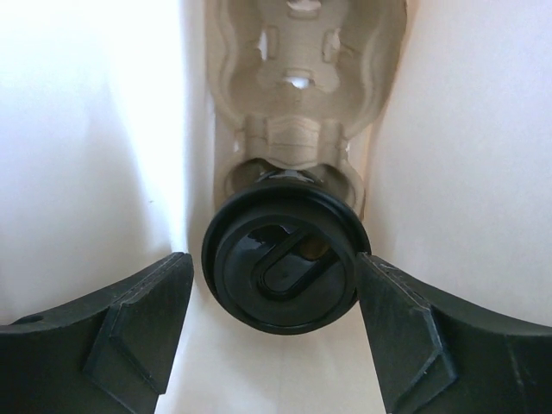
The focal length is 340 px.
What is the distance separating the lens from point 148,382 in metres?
0.101

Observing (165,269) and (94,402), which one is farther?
(165,269)

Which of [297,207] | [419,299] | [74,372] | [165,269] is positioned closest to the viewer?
[74,372]

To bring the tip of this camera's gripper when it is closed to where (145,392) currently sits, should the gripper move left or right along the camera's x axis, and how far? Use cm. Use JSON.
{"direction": "left", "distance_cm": 3.5}

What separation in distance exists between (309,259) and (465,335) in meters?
0.086

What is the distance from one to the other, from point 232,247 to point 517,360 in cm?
10.9

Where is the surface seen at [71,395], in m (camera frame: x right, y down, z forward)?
(-0.039, 0.036, 0.064)

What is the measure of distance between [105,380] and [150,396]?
3.3 cm

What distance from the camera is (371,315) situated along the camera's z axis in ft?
0.413

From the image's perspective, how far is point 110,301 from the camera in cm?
9.0

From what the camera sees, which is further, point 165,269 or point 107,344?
point 165,269

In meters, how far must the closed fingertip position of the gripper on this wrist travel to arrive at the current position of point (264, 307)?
0.028

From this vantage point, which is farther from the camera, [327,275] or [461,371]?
[327,275]

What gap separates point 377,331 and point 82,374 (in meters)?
0.091

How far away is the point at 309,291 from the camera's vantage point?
0.151 meters

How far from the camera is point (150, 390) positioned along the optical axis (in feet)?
0.336

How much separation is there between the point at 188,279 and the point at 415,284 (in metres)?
0.090

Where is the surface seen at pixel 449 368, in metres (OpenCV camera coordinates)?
(0.036, 0.034, 0.070)

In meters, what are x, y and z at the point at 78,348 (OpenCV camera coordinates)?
(-0.038, 0.028, 0.065)

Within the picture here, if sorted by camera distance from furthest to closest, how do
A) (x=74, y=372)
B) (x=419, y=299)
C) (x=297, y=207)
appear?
(x=297, y=207)
(x=419, y=299)
(x=74, y=372)

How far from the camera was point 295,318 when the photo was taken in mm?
154

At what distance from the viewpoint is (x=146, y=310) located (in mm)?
98

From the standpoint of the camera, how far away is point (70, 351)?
6.3cm

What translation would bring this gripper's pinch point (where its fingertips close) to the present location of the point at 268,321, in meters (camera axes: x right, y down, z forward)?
(0.000, 0.034, 0.006)

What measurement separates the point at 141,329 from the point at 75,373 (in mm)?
30

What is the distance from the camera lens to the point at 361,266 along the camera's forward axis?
14.0cm
